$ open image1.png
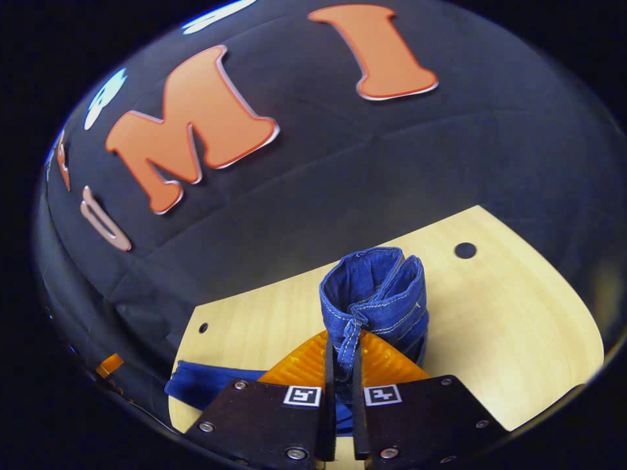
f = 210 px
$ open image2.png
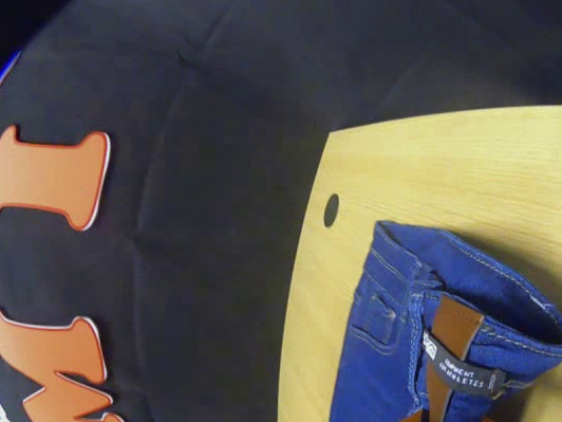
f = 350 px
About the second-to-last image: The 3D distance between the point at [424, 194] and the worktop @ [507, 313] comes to 0.359 meters.
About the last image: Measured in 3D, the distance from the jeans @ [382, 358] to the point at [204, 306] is 0.453 meters.
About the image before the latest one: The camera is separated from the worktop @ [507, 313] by 0.222 meters.
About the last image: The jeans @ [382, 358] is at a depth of 0.280 meters.
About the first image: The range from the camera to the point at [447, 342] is 0.255 meters.
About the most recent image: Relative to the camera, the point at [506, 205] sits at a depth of 0.197 meters.
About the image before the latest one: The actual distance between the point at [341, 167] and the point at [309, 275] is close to 0.362 meters.
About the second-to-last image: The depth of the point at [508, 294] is 0.247 meters.
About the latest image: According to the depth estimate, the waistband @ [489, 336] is 0.097 meters from the camera.
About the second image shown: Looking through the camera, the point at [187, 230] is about 0.617 meters away.
